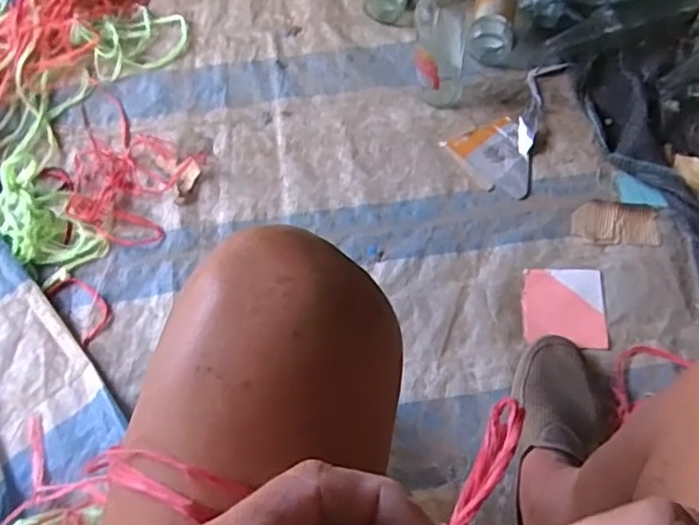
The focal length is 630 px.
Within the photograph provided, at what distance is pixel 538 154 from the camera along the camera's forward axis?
925 millimetres

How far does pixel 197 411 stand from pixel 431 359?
57.5cm

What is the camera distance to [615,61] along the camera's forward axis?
1001 mm

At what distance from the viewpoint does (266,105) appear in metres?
1.017

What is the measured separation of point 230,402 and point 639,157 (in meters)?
0.817

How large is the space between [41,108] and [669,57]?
1033 mm

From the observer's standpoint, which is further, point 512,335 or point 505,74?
point 505,74

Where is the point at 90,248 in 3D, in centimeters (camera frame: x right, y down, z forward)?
(-35.9, -1.9, 91.2)

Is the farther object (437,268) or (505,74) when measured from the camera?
(505,74)

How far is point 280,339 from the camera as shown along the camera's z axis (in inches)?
10.02

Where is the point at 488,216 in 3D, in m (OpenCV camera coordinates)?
(0.200, -0.065, 0.887)

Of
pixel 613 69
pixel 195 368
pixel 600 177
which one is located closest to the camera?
pixel 195 368

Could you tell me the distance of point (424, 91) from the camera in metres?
1.004

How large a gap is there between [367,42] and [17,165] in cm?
57.2

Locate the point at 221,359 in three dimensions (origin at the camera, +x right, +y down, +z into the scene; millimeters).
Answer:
(-50, 38, 252)

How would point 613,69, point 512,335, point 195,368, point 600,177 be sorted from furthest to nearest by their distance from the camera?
point 613,69
point 600,177
point 512,335
point 195,368

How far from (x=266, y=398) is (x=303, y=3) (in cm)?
101.4

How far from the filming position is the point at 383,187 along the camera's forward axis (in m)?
0.925

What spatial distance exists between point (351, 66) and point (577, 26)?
1.270 ft

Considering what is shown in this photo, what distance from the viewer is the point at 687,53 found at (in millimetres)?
996

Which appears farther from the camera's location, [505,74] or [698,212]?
[505,74]

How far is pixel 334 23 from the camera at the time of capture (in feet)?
3.567

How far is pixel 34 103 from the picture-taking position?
1043 mm
